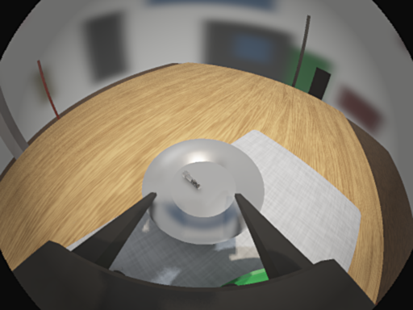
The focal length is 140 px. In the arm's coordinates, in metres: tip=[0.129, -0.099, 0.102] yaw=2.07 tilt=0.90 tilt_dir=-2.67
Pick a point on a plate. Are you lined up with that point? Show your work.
Plate: pixel (208, 203)
Going straight down, the gripper lands at: (195, 203)
Offset right in the image ≈ 0.015 m
Offset up in the image ≈ 0.000 m
Image right, in the arm's axes = (cos(yaw), sin(yaw)) = (cos(2.07), sin(2.07)) = (-0.479, 0.878)
Image up, in the arm's axes = (-sin(yaw), cos(yaw)) = (-0.878, -0.479)
Move = offset right × image right + offset up × image up = 0.015 × (-0.479, 0.878) + 0.000 × (-0.878, -0.479) = (-0.007, 0.013) m
New position = tip + move = (0.129, -0.099) + (-0.007, 0.013) = (0.122, -0.086) m
Distance to move = √((-0.007)² + 0.013²) = 0.015 m
Lined up (within 0.02 m)? 0.015 < 0.02, so yes
